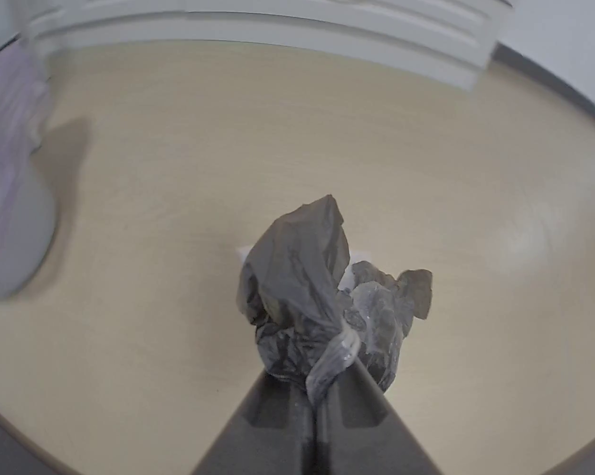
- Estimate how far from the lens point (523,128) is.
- I'd estimate 47.8 cm.
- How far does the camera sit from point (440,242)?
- That's 29.0 cm.
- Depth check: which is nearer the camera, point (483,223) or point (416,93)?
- It looks like point (483,223) is nearer.
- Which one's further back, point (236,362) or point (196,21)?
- Point (196,21) lies farther out.
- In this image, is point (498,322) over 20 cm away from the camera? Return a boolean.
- True
